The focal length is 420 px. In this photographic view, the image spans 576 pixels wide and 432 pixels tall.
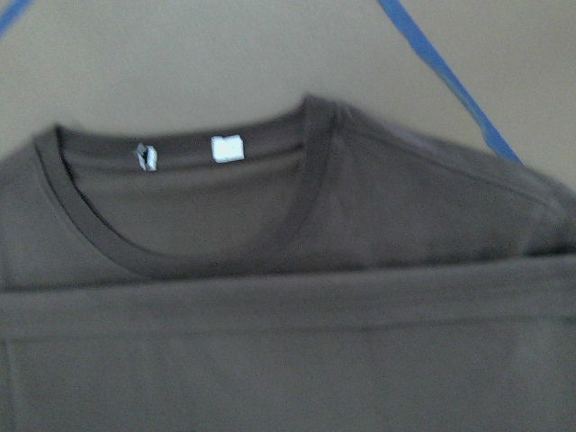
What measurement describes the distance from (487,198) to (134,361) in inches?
9.92

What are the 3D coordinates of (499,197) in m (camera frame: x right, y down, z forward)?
(0.125, -0.010, 0.248)

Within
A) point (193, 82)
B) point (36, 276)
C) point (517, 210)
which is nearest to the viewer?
point (517, 210)

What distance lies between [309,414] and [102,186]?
0.203m

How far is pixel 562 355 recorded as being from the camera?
9.82 inches

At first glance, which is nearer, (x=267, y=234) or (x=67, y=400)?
(x=267, y=234)

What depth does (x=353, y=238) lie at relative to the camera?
0.261 meters

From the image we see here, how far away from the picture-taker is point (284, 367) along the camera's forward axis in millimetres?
271

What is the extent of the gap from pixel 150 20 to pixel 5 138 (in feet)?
0.428

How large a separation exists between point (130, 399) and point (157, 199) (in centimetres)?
13.9

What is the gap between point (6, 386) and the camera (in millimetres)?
300

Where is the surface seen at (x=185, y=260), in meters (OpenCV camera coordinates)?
(-0.069, 0.030, 0.276)

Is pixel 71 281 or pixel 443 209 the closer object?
pixel 443 209

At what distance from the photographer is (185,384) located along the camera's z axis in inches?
11.05

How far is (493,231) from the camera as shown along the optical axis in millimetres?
249

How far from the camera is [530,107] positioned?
24.3 centimetres

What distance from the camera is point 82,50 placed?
0.903 ft

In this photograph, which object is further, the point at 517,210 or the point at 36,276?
the point at 36,276

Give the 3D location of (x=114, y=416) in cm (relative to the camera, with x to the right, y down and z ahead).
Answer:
(-12.0, 13.9, 28.6)

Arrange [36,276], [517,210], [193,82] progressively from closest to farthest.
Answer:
1. [517,210]
2. [193,82]
3. [36,276]

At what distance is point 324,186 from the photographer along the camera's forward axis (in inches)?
10.29

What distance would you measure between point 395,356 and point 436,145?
0.134m

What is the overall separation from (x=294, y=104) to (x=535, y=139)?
0.473 feet
